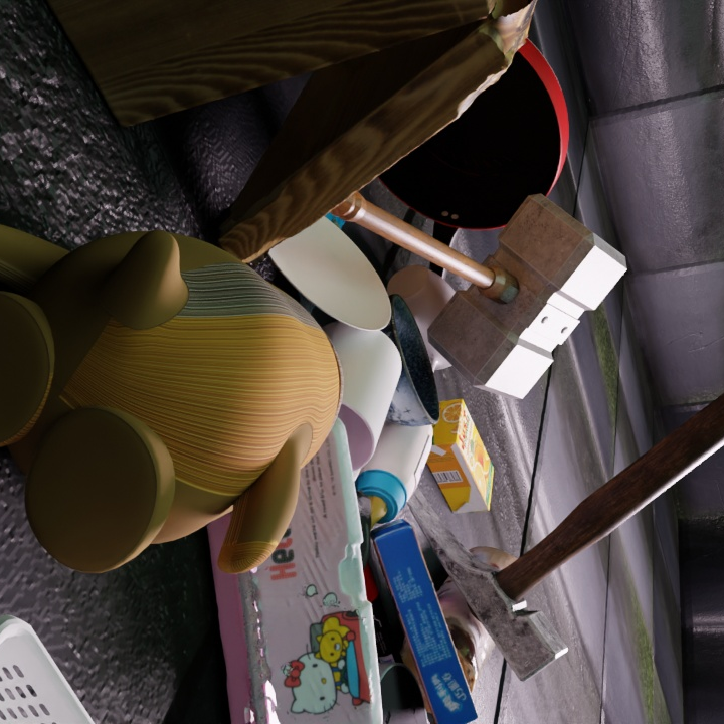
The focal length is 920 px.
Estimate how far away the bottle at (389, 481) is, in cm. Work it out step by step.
Edges: (426, 425), (371, 525)
True span across the line of sight ≈ 9.5 cm
Span in pixels = √((426 − 371)² + (525 − 425)²) = 114 px
Depth = focal length × true span / span in pixels = 920 × 9.5 / 114 = 76.7 cm
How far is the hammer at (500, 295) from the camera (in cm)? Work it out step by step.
Edges: (338, 204), (546, 372)
True span across the line of sight ≈ 21.0 cm
Span in pixels = √((546 − 338)² + (372 − 204)²) = 267 px
Depth = focal length × true span / span in pixels = 920 × 21.0 / 267 = 72.4 cm
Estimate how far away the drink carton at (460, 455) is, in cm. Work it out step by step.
Edges: (440, 403), (489, 510)
True span across the line of sight ≈ 12.3 cm
Span in pixels = √((489 − 440)² + (510 − 403)²) = 118 px
Depth = focal length × true span / span in pixels = 920 × 12.3 / 118 = 95.9 cm
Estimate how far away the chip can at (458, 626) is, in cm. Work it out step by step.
Edges: (506, 552), (427, 712)
True span across the line of sight ≈ 17.0 cm
Span in pixels = √((506 − 427)² + (712 − 552)²) = 178 px
Depth = focal length × true span / span in pixels = 920 × 17.0 / 178 = 87.9 cm
